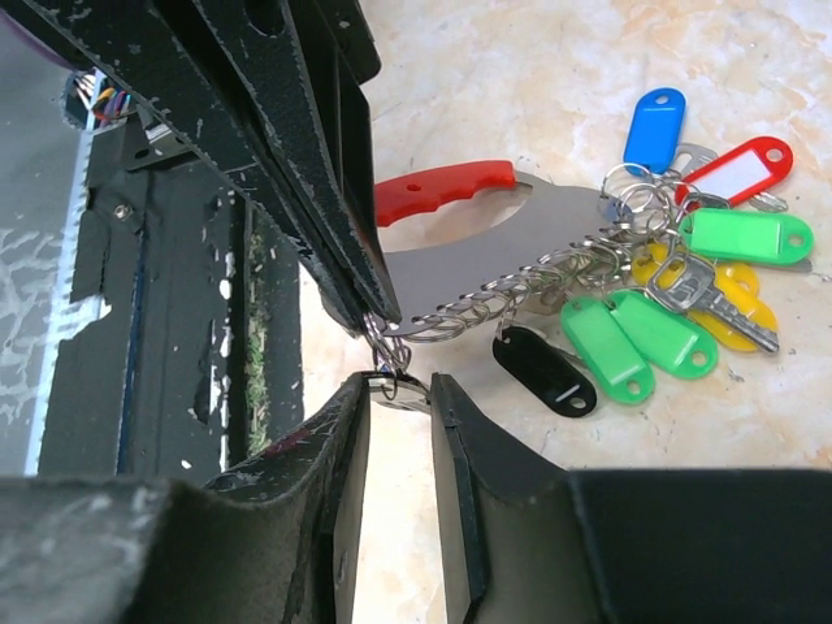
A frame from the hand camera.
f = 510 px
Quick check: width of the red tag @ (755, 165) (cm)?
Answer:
2.2cm
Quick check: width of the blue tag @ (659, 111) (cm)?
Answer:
2.1cm
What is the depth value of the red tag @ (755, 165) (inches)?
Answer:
8.6in
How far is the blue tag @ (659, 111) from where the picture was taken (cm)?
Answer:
23.5cm
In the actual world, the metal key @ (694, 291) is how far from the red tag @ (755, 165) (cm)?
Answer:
6.6cm
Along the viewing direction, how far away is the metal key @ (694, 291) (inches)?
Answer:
8.1in
